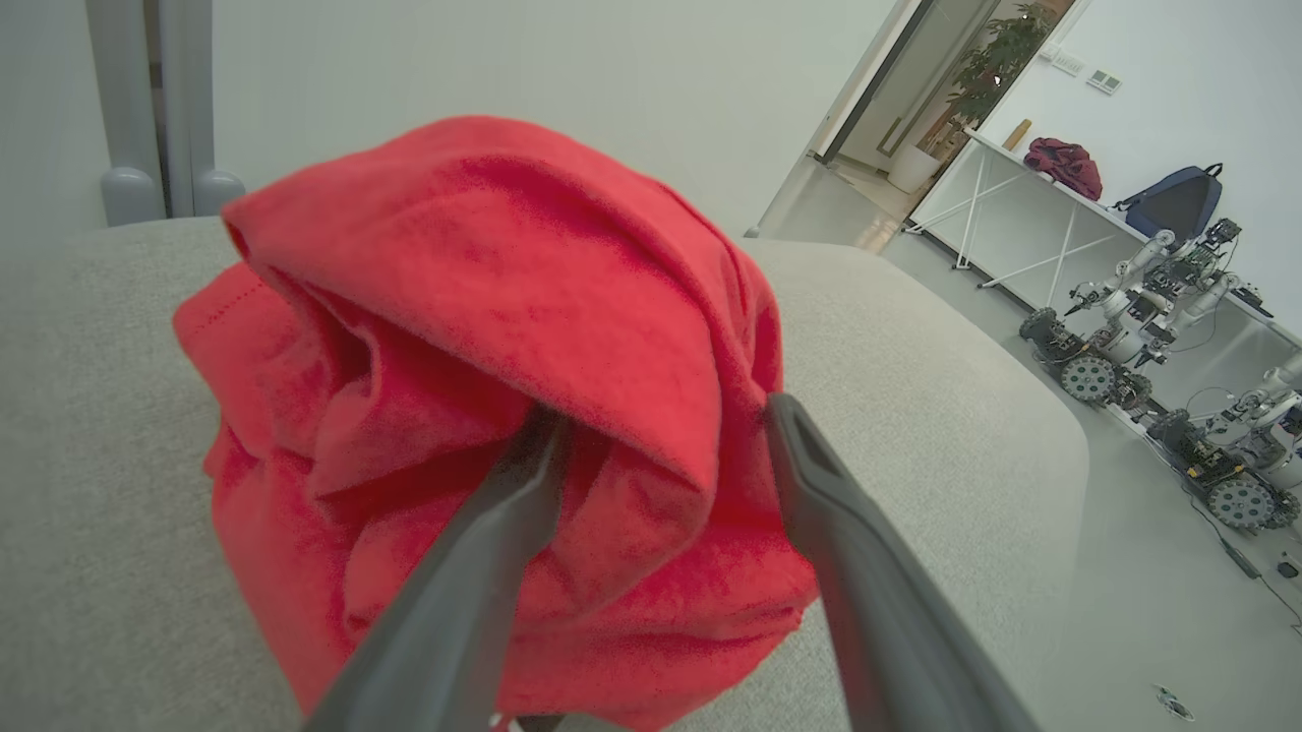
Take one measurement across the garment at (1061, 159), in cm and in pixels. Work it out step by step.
True size ≈ 44.0 cm
Opposite edges: (1031, 143), (1100, 181)
Size in pixels = sqrt((1100 - 1031)^2 + (181 - 143)^2) = 79 px
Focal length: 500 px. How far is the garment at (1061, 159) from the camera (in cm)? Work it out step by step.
Depth = focal length * true size / size in pixels = 500 * 44.0 / 79 = 278.5 cm
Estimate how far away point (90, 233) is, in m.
0.25
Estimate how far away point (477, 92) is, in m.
0.58
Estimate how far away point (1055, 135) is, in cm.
303.8
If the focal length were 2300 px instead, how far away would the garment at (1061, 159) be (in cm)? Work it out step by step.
Depth = focal length * true size / size in pixels = 2300 * 44.0 / 79 = 1281.0 cm
